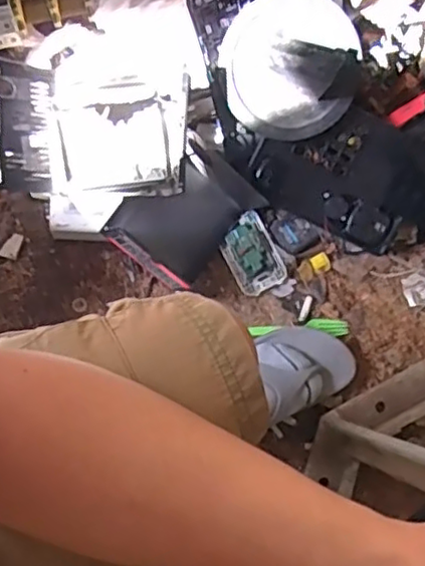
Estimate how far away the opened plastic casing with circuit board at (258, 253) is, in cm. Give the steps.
Edge pixels: (242, 214), (280, 285)
Physical size ≈ 10.6 cm
Size in the image = √((280 - 242)² + (285 - 214)²) = 81 px
Focal length ≈ 660 px
Distance from the camera = focal length × physical size / size in the image = 660 × 10.6 / 81 = 86.4 cm
